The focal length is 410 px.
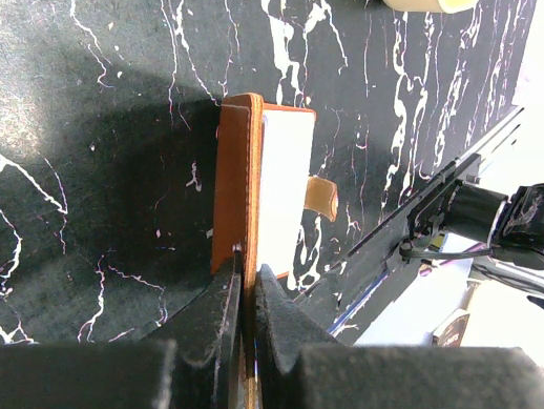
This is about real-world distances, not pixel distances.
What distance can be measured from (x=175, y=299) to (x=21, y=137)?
111 millimetres

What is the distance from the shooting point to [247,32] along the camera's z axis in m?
0.196

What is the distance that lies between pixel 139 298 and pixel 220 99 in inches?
4.00

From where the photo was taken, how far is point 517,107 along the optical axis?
0.675 meters

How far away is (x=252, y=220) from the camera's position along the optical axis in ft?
0.389

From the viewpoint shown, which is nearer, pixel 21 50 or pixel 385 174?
pixel 21 50

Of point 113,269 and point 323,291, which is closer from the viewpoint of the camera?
point 113,269

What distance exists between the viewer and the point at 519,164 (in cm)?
72.3

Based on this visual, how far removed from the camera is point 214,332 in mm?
82

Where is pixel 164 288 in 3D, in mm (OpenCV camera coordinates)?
(-54, 42, 203)

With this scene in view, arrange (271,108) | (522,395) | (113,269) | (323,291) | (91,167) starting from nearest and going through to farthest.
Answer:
(522,395) → (91,167) → (113,269) → (271,108) → (323,291)

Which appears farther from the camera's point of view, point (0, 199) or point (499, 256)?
point (499, 256)

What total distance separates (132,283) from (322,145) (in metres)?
0.152

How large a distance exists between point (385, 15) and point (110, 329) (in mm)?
261

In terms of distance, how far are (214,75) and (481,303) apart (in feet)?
2.757

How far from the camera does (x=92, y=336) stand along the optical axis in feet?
0.583

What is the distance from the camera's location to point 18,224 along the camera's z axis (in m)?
0.140

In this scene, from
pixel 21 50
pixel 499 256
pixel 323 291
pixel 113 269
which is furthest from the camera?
pixel 499 256

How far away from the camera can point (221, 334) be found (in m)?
0.081

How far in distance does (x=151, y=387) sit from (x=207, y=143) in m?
0.173

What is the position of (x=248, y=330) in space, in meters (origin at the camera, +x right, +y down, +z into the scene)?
(-0.007, 0.037, 0.118)

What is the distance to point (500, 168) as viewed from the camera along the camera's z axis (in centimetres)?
70.6

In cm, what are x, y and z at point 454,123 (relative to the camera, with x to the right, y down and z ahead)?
(20.1, -8.9, 46.5)
